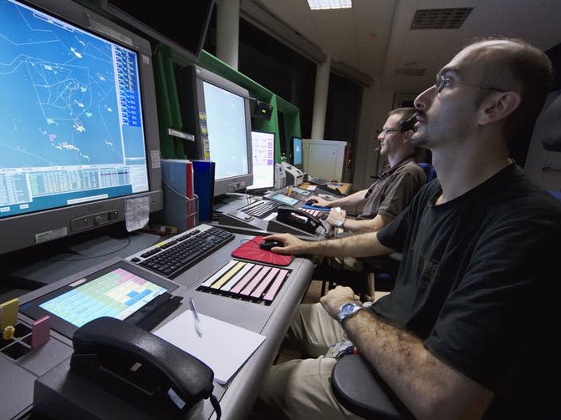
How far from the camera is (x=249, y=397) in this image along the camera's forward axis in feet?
1.45

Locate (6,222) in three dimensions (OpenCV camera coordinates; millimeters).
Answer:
(-579, 26, 595)

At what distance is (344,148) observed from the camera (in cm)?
386

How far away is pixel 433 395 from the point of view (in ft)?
1.69

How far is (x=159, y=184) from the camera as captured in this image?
106 centimetres

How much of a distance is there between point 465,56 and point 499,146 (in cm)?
31

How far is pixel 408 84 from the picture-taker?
672 centimetres

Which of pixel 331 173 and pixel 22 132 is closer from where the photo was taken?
pixel 22 132

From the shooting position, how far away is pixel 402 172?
70.4 inches

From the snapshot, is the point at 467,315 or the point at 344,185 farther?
the point at 344,185

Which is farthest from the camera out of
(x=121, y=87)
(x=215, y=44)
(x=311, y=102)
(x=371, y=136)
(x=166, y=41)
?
(x=371, y=136)

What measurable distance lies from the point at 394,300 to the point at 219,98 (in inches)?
50.5

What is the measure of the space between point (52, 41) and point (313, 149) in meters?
3.61

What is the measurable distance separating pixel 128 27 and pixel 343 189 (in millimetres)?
2730

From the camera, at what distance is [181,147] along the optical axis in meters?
1.39

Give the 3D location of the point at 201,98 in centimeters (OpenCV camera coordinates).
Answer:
(-37, -53, 131)

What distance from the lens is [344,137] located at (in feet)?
23.7

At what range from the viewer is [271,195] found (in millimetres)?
1978

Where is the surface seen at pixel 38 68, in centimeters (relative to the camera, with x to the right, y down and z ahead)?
(-56, -33, 66)

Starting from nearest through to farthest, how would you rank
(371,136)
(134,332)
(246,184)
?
(134,332) → (246,184) → (371,136)

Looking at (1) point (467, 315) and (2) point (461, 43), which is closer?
(1) point (467, 315)

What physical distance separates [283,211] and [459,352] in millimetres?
861

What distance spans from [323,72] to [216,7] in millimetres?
2873
